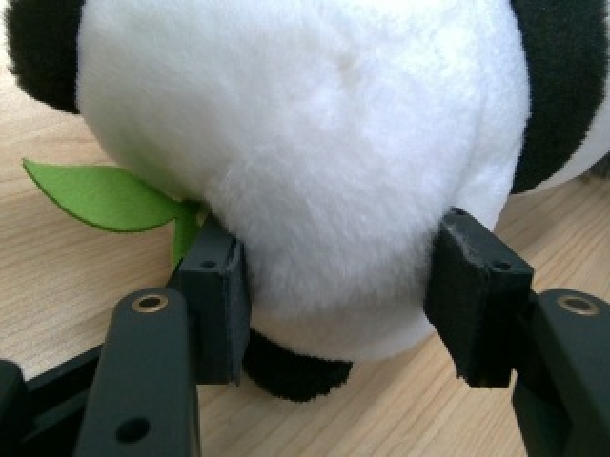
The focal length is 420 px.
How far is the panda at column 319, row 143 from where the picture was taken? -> 7.7 cm.
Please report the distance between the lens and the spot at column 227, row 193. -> 8.2 cm.
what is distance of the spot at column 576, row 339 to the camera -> 6.1 cm.
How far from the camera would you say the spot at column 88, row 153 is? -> 16.1 cm.
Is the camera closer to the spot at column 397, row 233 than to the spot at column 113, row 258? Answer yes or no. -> Yes.
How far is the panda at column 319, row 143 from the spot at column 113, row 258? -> 9.9 cm.
